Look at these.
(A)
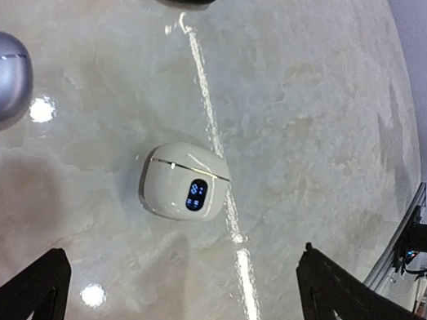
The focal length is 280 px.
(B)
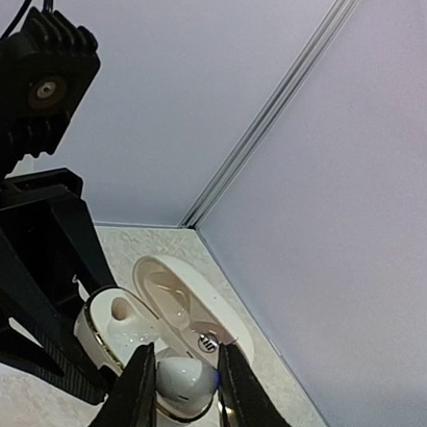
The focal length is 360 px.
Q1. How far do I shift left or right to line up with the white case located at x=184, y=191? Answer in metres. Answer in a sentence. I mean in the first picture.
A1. I need to move sideways to line up with the white case located at x=184, y=191, and the move is 0.001 m to the right.

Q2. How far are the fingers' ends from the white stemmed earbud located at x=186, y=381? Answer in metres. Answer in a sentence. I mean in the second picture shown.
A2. From the fingertips, the distance to the white stemmed earbud located at x=186, y=381 comes to 0.007 m.

